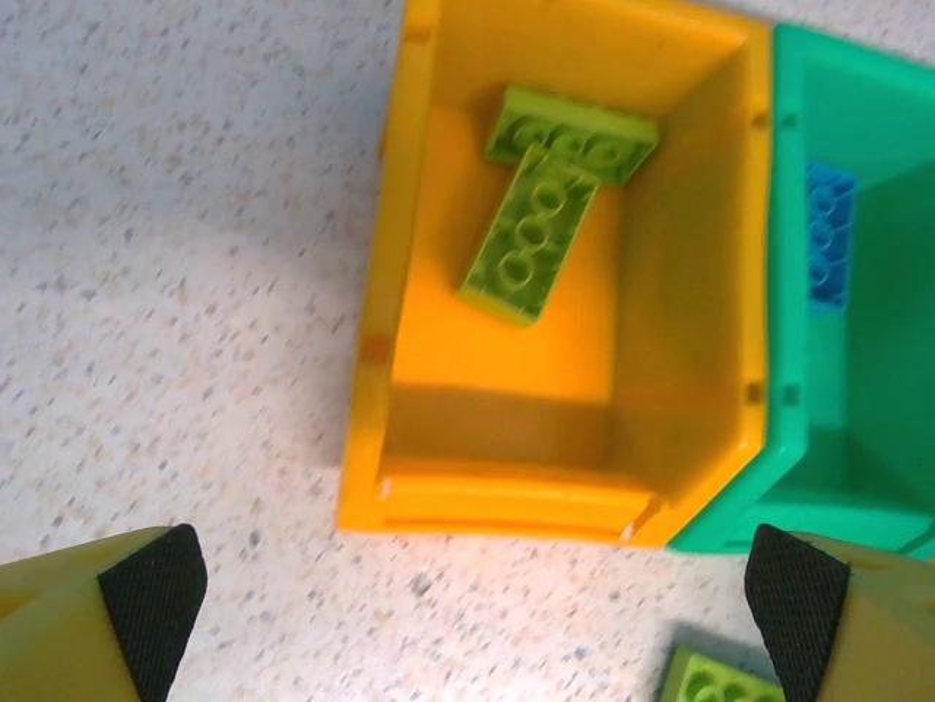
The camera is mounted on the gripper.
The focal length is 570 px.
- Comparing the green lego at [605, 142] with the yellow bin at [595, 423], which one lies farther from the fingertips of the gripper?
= green lego
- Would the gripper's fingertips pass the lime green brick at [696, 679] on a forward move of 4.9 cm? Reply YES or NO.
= NO
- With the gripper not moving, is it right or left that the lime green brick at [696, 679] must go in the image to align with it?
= left
